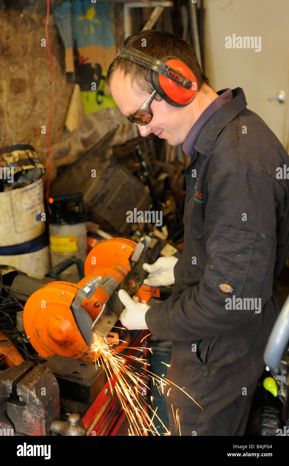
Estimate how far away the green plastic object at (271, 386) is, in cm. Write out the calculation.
Edges: (273, 377), (273, 396)
True size ≈ 10.2 cm
Apparent size = 396 − 377 = 19 px
Focal length ≈ 390 px
Depth = focal length × true size ÷ apparent size = 390 × 10.2 ÷ 19 = 209.4 cm
